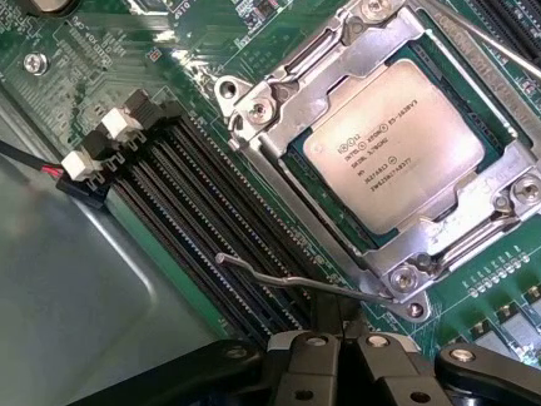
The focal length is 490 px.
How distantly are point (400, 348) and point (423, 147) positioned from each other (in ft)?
0.200

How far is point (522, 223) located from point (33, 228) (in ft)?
0.489

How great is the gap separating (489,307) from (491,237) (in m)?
0.026

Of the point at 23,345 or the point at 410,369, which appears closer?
the point at 410,369

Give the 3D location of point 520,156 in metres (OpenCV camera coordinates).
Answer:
(0.071, -0.013, 0.136)

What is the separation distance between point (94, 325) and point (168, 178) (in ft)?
0.170

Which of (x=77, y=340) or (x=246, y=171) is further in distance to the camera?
(x=246, y=171)

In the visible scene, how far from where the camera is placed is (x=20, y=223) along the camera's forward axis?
15.0 centimetres

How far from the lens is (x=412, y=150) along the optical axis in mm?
142

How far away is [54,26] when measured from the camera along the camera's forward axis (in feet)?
0.549

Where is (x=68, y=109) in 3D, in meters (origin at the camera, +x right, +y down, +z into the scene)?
(-0.071, -0.033, 0.174)

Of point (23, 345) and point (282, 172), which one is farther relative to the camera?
point (282, 172)

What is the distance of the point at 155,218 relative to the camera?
6.75 inches

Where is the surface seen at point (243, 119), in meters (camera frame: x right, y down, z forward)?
(-0.008, -0.027, 0.157)

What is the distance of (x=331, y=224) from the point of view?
158 mm

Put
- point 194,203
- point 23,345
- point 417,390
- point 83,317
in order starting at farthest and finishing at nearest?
point 194,203 > point 83,317 > point 23,345 > point 417,390

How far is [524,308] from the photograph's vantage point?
0.504 feet

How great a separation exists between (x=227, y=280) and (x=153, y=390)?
8.4cm

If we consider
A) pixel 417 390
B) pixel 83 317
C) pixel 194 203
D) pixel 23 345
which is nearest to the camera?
pixel 417 390

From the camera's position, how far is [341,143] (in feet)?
0.482

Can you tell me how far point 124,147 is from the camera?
16.2 centimetres

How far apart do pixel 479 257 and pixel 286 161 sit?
6.8 cm

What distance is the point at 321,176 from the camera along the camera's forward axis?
0.152m
